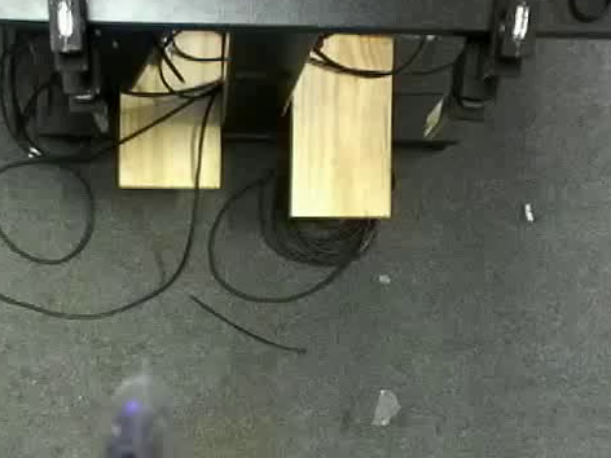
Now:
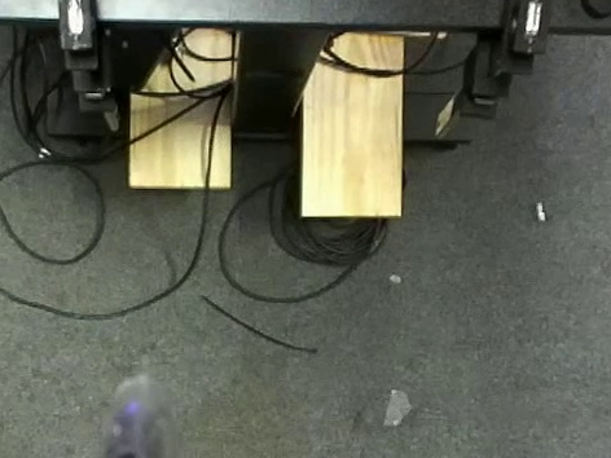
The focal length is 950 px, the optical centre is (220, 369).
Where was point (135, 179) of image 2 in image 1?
[124, 179]
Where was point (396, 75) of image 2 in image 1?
[386, 76]
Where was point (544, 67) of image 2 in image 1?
[532, 70]
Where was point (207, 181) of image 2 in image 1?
[197, 181]
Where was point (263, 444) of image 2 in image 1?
[252, 444]
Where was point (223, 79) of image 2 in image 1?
[213, 79]
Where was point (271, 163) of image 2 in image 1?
[260, 163]
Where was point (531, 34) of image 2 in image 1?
[519, 37]
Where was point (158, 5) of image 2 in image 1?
[148, 7]
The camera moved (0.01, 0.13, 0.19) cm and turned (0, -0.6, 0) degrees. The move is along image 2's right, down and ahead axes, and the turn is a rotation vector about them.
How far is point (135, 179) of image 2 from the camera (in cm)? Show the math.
In image 1: (124, 179)
Lens distortion: small
With the camera's turn undone = (124, 179) rotated by (0, 0.6, 0) degrees = (134, 179)
Shift in x = 134 − 135 = -1 px, too small to triangulate
Depth by eye ≈ 152.0 cm
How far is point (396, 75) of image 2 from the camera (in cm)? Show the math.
In image 1: (386, 76)
Lens distortion: small
With the camera's turn undone = (386, 76) rotated by (0, 0.6, 0) degrees = (396, 75)
Shift in x = 396 − 396 = 0 px, too small to triangulate
Depth by eye ≈ 148.6 cm
